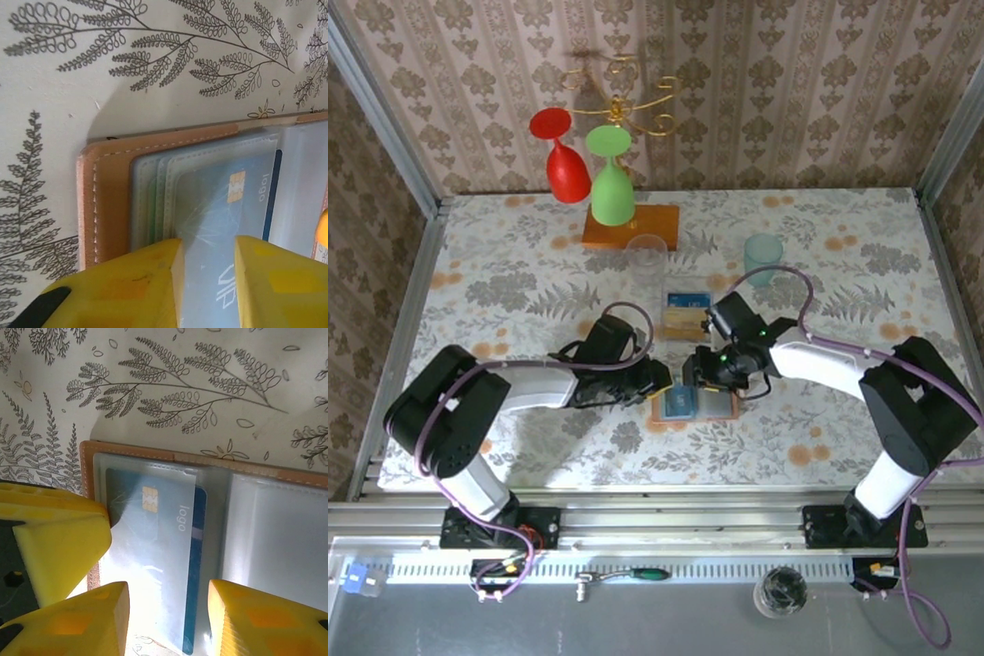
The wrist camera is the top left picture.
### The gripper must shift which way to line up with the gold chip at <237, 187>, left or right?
right

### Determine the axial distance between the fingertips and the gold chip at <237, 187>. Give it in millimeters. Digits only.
22

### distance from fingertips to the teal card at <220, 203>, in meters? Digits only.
0.017

